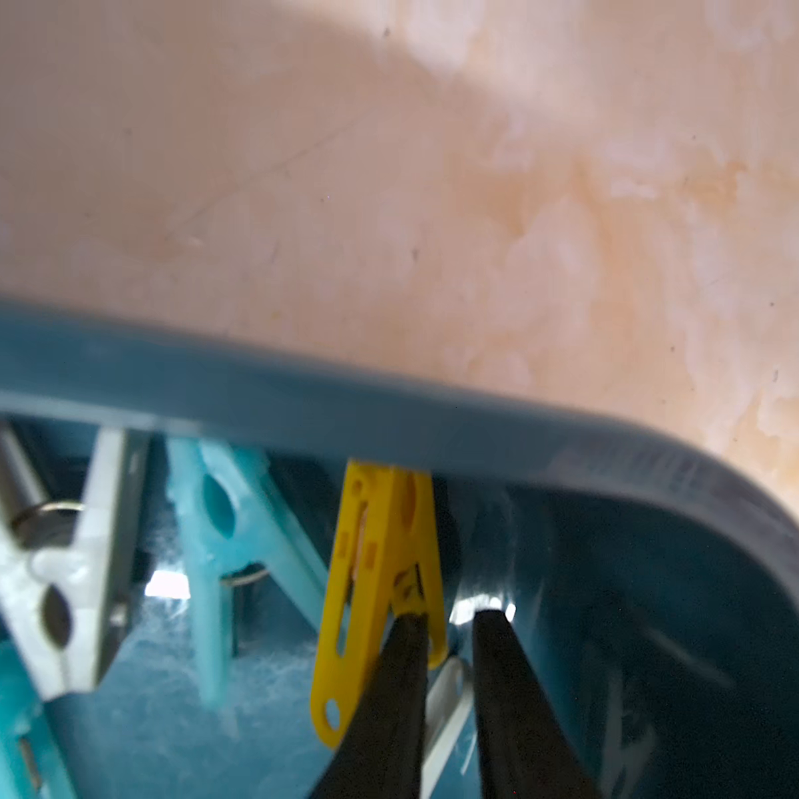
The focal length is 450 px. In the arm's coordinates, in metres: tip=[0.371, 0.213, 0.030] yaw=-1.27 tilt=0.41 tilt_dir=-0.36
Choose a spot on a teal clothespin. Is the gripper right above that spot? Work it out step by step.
Teal clothespin: pixel (230, 546)
Going straight down, the gripper lands at: (433, 618)
Error right in the image ~ -0.041 m
Error up in the image ~ 0.026 m
Image right, in the arm's axes = (cos(yaw), sin(yaw)) = (cos(-1.27), sin(-1.27)) = (0.296, -0.955)
Image up, in the arm's axes = (-sin(yaw), cos(yaw)) = (0.955, 0.296)
Move = error right * image right + error up * image up = -0.041 * (0.296, -0.955) + 0.026 * (0.955, 0.296) = (0.013, 0.047) m
New position = tip + move = (0.371, 0.213) + (0.013, 0.047) = (0.384, 0.260) m
Distance to move = sqrt(0.013**2 + 0.047**2) = 0.049 m
Lined up (within 0.02 m)? 0.049 >= 0.02, so no
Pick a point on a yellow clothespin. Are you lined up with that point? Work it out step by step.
Yellow clothespin: pixel (376, 588)
Going straight down, the gripper lands at: (433, 618)
Error right in the image ~ -0.015 m
Error up in the image ~ 0.022 m
Image right, in the arm's axes = (cos(yaw), sin(yaw)) = (cos(-1.27), sin(-1.27)) = (0.296, -0.955)
Image up, in the arm's axes = (-sin(yaw), cos(yaw)) = (0.955, 0.296)
Move = error right * image right + error up * image up = -0.015 * (0.296, -0.955) + 0.022 * (0.955, 0.296) = (0.017, 0.021) m
New position = tip + move = (0.371, 0.213) + (0.017, 0.021) = (0.388, 0.234) m
Distance to move = sqrt(0.017**2 + 0.021**2) = 0.027 m
Lined up (within 0.02 m)? 0.027 >= 0.02, so no
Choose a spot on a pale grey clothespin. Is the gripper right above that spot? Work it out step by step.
Pale grey clothespin: pixel (37, 554)
Going straight down, the gripper lands at: (433, 618)
Error right in the image ~ -0.071 m
Error up in the image ~ 0.028 m
Image right, in the arm's axes = (cos(yaw), sin(yaw)) = (cos(-1.27), sin(-1.27)) = (0.296, -0.955)
Image up, in the arm's axes = (-sin(yaw), cos(yaw)) = (0.955, 0.296)
Move = error right * image right + error up * image up = -0.071 * (0.296, -0.955) + 0.028 * (0.955, 0.296) = (0.006, 0.076) m
New position = tip + move = (0.371, 0.213) + (0.006, 0.076) = (0.377, 0.289) m
Distance to move = sqrt(0.006**2 + 0.076**2) = 0.076 m
Lined up (within 0.02 m)? 0.076 >= 0.02, so no
